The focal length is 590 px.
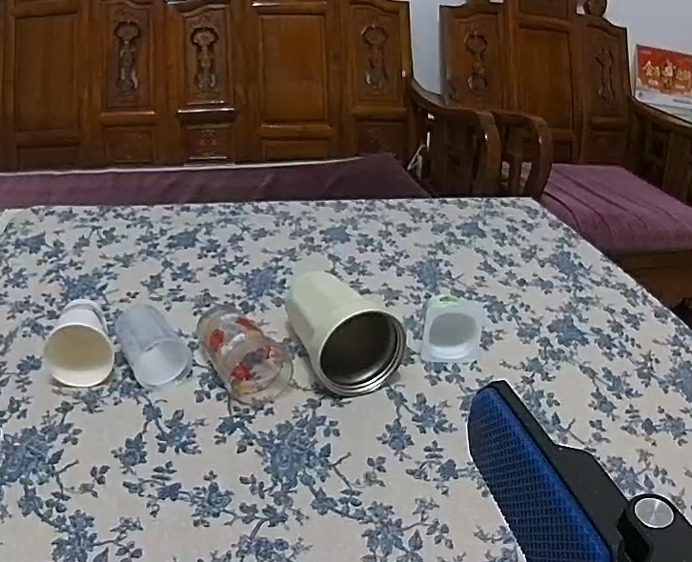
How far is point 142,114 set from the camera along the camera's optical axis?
1509mm

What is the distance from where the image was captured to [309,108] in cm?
160.4

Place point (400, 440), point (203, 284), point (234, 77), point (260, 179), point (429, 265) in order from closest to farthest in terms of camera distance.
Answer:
point (400, 440), point (203, 284), point (429, 265), point (260, 179), point (234, 77)

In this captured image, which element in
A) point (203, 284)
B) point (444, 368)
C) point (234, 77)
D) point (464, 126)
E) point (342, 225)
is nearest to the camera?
point (444, 368)

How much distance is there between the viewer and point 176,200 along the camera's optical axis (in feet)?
4.26

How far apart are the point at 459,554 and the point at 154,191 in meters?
1.17

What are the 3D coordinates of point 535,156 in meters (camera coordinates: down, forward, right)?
(-0.254, 1.193, 0.412)

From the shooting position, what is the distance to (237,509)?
0.43 meters

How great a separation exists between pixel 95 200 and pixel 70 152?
338 millimetres

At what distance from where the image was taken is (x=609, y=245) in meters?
1.25

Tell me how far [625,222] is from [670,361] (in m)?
0.74

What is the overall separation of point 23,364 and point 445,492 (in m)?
0.44

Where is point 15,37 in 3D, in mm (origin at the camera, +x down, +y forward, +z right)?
(-695, 1376, -927)

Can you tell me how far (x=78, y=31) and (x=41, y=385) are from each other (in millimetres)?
1281

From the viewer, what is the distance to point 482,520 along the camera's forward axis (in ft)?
1.42

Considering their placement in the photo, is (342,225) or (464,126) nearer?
(342,225)

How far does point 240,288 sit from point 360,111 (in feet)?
3.40

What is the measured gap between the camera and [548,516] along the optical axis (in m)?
0.09

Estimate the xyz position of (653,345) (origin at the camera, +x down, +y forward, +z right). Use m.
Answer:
(0.087, 0.669, 0.393)

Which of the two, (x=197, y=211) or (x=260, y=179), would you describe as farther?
(x=260, y=179)

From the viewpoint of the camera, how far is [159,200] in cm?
129.3

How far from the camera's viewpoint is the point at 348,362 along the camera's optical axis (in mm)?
584
